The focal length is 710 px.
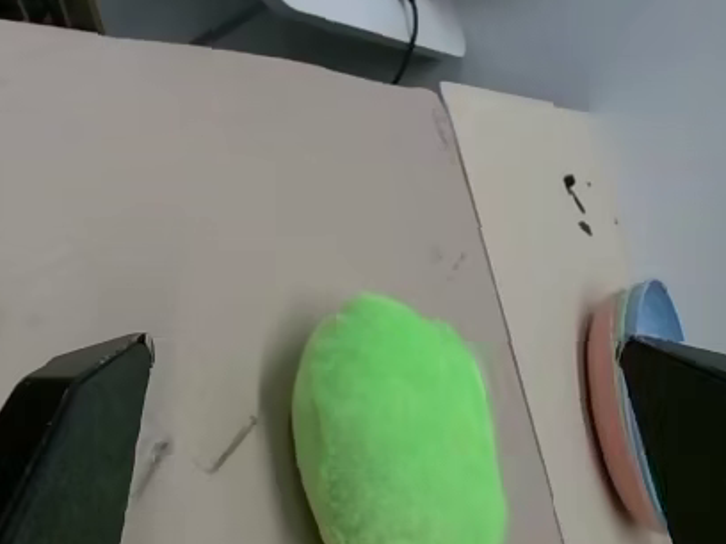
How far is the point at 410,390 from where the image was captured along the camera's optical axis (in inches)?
9.17

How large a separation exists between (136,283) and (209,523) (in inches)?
2.82

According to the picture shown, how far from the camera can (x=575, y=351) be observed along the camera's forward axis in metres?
0.531

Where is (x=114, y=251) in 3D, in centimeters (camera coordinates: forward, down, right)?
(19.1, -0.6, -6.9)

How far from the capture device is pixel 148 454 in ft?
0.599

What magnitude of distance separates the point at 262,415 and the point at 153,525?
56 millimetres

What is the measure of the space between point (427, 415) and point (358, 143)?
0.154 m

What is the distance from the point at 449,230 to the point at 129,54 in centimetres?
22.9

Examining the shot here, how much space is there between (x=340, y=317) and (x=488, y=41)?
2.113 feet

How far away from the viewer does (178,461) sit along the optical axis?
0.191 meters

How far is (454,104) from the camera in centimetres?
46.9

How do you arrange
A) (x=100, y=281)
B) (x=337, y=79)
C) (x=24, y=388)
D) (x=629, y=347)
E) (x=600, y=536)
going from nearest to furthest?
(x=24, y=388)
(x=629, y=347)
(x=100, y=281)
(x=337, y=79)
(x=600, y=536)

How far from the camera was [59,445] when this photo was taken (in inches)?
2.68

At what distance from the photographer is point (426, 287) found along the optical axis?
1.188 feet

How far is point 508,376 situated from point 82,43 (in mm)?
306

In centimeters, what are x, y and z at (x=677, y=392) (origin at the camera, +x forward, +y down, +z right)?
(9.3, 1.6, 4.1)

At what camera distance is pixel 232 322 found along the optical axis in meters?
0.225

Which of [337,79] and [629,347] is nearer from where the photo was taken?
[629,347]

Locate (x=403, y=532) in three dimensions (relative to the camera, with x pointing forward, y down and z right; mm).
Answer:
(219, 83, 13)

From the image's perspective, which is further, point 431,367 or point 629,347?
point 431,367

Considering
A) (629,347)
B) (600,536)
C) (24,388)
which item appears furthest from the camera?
(600,536)

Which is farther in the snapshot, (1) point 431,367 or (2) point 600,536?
(2) point 600,536

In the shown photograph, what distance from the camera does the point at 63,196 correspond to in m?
0.181
